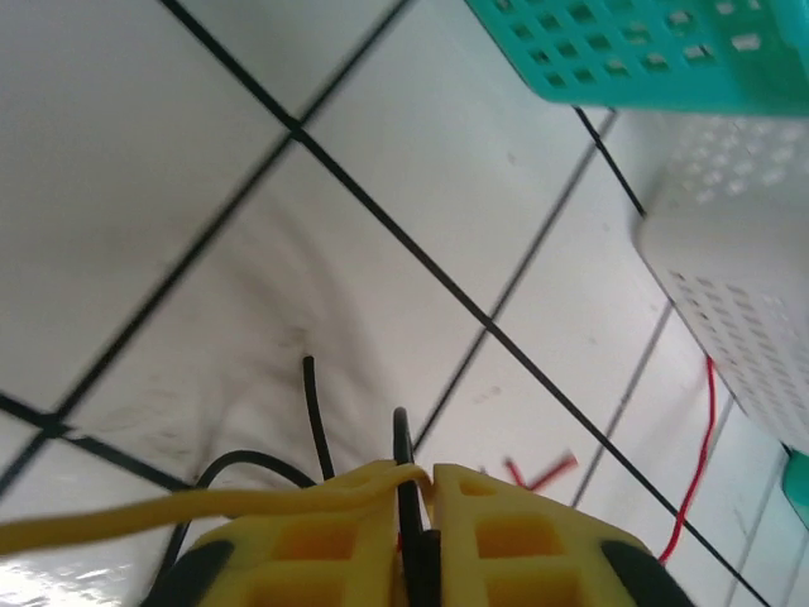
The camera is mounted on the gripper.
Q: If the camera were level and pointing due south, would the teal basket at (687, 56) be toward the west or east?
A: West.
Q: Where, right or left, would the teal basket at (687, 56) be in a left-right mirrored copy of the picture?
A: Left.
